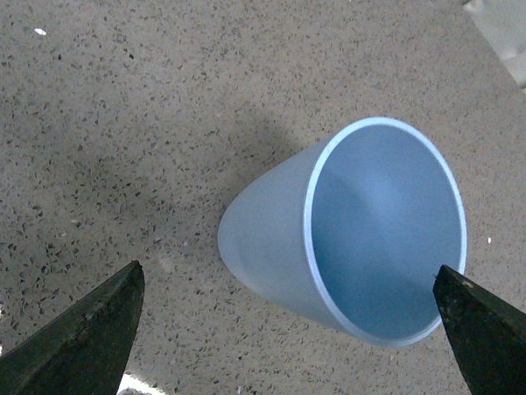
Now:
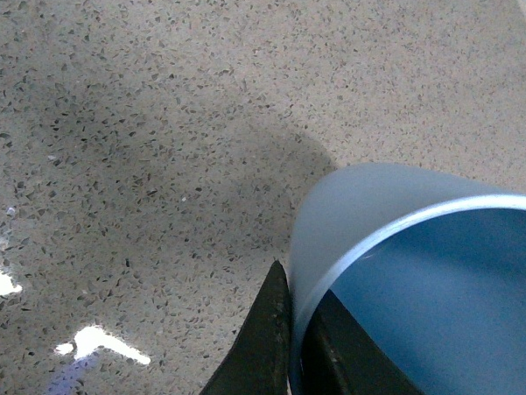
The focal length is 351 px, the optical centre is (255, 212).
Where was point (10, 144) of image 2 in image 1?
[41, 214]
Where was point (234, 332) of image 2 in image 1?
[239, 358]
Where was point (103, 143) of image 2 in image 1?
[114, 204]
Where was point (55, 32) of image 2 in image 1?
[72, 122]
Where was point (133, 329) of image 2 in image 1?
[149, 361]
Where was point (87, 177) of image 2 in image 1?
[103, 233]
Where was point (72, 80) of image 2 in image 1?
[86, 157]
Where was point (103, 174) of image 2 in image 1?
[116, 230]
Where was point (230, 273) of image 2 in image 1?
[232, 305]
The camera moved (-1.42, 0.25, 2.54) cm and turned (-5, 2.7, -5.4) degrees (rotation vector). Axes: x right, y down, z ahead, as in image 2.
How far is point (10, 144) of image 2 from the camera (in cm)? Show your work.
Same point in image 1: (41, 214)
Lens distortion: small
Corrected for the turn = (41, 214) rotated by (5, -2.7, 5.4) degrees = (19, 161)
Shift in y = 161 - 144 = 17 px
Pixels from centre = 161 - 212 = -51 px
Depth = (focal length · move down - pixels from centre · move ahead) / shift = (351 · 0.25 - (-51) · 2.54) / 17 = (87.75 - (-129.54)) / 17 = 217.29 / 17 = 12.8 cm
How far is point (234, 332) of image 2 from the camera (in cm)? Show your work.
Same point in image 1: (239, 358)
Lens distortion: small
Corrected for the turn = (239, 358) rotated by (5, -2.7, 5.4) degrees = (211, 321)
Shift in x = 211 - 234 = -23 px
Pixels from centre = 211 - 255 = -44 px
Depth = (focal length · move right - pixels from centre · move ahead) / shift = (351 · (-1.42) - (-44) · 2.54) / (-23) = (-498.42 - (-111.76)) / (-23) = -386.66 / (-23) = 16.8 cm
